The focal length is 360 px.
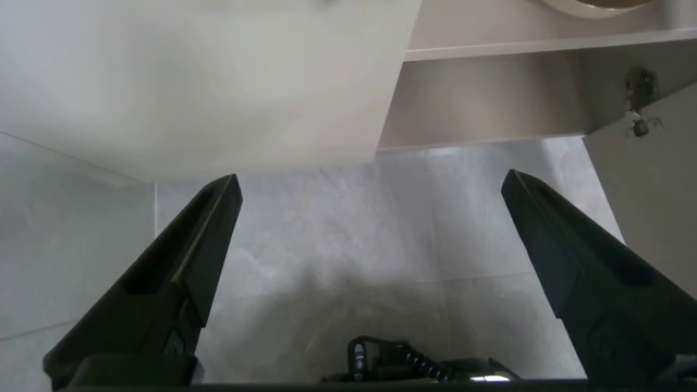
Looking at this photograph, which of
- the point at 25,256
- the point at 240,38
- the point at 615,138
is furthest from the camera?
the point at 615,138

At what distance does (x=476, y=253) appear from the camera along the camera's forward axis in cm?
68.7

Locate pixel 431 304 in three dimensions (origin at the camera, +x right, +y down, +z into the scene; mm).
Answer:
(161, 198, 672)

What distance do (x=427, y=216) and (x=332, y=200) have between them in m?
0.188

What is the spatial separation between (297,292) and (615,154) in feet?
1.923

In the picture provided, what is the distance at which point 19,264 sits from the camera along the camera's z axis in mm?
393

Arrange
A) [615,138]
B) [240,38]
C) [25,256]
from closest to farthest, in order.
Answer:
[240,38]
[25,256]
[615,138]

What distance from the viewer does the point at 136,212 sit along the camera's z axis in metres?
0.615

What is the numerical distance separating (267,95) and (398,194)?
0.433 metres

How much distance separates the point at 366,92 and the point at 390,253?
0.411m

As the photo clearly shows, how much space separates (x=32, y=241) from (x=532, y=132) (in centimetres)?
71.9

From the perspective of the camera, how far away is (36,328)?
418 millimetres

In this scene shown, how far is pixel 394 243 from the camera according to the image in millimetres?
690

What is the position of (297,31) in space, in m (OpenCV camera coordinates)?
(-0.031, -0.109, 0.229)

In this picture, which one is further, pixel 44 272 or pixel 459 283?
pixel 459 283

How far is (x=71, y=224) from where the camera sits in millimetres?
467

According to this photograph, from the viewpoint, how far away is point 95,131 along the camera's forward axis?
14.07 inches

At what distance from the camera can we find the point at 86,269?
50.1cm

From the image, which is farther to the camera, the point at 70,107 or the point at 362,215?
the point at 362,215

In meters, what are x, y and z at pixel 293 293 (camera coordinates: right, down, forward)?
(-0.101, 0.178, 0.677)

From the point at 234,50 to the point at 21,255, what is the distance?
364mm

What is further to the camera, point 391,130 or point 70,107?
point 391,130

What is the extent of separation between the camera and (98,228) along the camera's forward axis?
0.522 meters
